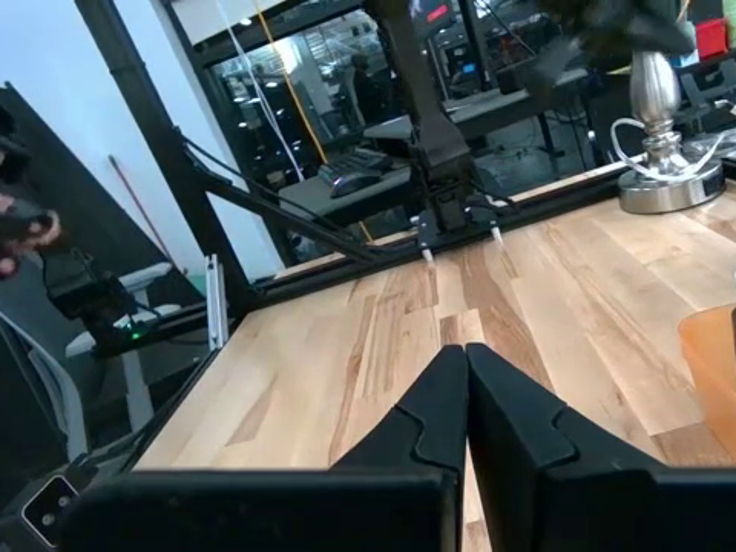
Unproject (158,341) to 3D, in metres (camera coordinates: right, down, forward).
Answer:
(-0.344, 0.108, 0.868)

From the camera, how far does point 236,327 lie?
79.2cm

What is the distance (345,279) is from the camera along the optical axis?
0.798 meters

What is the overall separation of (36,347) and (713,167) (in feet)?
5.024

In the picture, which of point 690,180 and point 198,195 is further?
point 198,195

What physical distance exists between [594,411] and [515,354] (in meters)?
0.106

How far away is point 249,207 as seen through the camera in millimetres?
767

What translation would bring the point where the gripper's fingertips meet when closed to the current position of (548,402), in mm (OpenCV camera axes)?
(4, 1, -34)

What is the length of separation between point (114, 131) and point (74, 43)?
1.723ft

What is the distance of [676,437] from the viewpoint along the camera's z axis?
11.11 inches

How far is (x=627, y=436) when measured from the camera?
0.299 metres

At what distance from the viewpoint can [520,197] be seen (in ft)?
2.639

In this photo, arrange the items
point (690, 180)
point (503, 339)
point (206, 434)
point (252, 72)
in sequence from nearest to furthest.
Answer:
point (503, 339) → point (206, 434) → point (690, 180) → point (252, 72)

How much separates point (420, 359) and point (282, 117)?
3.387 metres

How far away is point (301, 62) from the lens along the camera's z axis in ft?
11.640

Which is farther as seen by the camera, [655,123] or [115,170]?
[115,170]

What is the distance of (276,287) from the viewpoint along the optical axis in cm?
83.6

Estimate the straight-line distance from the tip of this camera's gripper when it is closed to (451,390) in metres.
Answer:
0.030

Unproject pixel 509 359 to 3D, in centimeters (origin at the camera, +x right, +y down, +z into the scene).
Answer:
(12.5, 7.3, 42.5)

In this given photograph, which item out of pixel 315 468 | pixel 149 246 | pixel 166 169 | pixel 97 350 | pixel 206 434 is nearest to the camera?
pixel 315 468

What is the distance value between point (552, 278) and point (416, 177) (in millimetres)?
274

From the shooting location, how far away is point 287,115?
358.7 cm

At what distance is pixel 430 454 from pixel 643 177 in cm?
66.4

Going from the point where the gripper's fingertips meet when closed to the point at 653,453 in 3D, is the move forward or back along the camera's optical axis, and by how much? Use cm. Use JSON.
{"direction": "forward", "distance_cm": 17.2}

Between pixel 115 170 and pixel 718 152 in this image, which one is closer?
pixel 718 152

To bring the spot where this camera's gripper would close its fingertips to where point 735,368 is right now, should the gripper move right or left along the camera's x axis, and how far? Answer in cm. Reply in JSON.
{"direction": "right", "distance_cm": 19.2}

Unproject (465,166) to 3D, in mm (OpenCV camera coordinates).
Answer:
(142, -159, 712)
